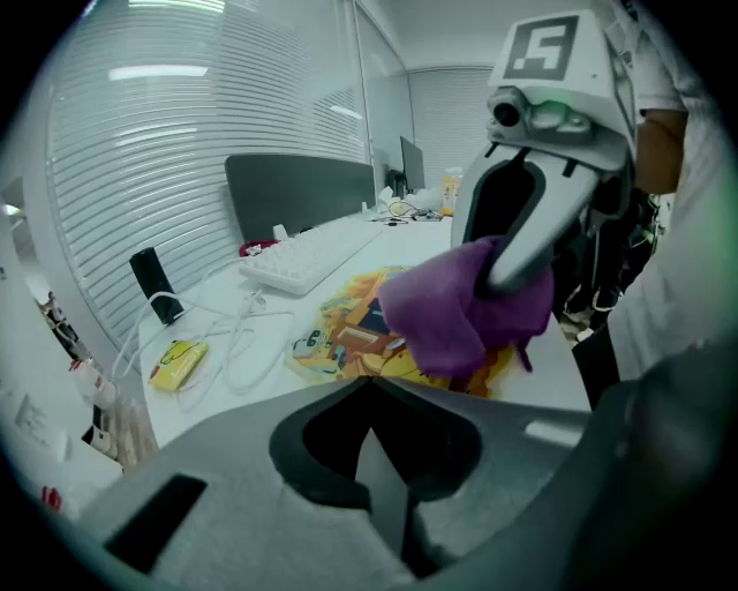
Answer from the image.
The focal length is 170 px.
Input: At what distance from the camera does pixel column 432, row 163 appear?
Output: 165.3 centimetres
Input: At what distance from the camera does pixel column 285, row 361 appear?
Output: 13.1 centimetres
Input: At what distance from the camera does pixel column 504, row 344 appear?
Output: 12.4 centimetres
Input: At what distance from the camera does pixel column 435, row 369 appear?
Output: 8.1 centimetres
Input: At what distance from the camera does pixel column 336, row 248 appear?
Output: 29.1 centimetres
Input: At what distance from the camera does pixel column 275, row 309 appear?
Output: 19.7 centimetres
